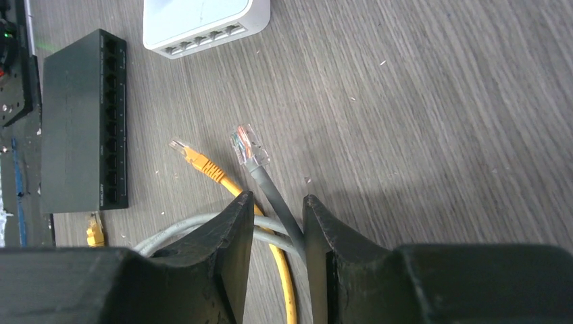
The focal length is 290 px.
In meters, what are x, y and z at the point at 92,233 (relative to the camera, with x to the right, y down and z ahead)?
(-0.174, 0.062, 0.265)

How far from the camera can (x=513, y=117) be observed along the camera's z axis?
0.431 ft

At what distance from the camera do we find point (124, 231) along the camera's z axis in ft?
0.846

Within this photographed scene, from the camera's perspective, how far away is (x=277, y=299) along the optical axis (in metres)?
0.183

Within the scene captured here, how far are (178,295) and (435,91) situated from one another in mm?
149

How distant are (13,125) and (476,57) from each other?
498 mm

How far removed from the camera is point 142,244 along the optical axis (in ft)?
0.697

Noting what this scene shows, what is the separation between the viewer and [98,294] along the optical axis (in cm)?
3.1

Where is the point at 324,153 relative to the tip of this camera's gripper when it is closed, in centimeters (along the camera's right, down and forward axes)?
(2.8, -2.5, 2.4)

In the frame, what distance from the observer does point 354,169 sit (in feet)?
0.540

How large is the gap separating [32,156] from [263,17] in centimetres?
33.7

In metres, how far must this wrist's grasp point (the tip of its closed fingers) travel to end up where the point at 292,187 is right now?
0.035

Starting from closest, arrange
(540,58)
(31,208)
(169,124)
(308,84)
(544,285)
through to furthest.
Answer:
(544,285) → (540,58) → (308,84) → (169,124) → (31,208)

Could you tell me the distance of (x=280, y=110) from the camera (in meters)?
0.190

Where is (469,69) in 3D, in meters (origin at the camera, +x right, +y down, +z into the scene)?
(0.090, -0.047, 0.141)

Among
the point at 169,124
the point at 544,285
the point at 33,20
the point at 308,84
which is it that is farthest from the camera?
the point at 33,20

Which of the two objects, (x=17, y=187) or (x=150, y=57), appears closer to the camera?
(x=150, y=57)

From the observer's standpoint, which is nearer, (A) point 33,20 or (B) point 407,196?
(B) point 407,196

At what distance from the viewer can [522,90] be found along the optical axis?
5.13 inches

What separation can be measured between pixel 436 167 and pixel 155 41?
21.0 cm

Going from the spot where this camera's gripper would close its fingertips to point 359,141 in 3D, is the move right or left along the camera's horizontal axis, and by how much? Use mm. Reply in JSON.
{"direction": "right", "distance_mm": 46}

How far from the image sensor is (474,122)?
0.138 meters

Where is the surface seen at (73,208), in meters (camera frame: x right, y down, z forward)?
(-0.185, 0.038, 0.256)

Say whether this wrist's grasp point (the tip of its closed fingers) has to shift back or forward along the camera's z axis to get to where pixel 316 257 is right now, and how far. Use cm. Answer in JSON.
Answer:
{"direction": "back", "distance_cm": 7.0}

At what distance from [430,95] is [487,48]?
1.24 inches

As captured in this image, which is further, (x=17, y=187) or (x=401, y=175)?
(x=17, y=187)

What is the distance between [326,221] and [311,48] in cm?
12.3
